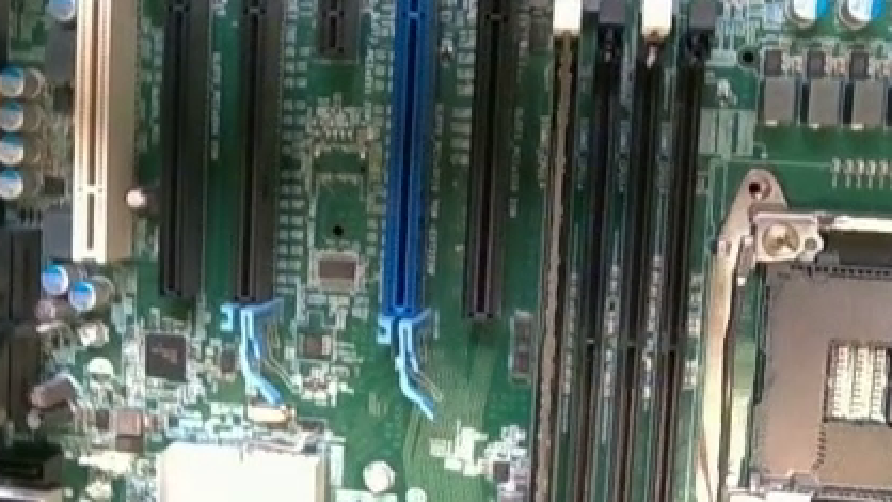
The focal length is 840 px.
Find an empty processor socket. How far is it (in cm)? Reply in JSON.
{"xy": [865, 370], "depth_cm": 21.1}
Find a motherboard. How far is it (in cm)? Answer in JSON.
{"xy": [340, 197], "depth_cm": 22.5}
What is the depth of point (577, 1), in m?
0.20
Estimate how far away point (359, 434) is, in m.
0.23
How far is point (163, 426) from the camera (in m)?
0.23
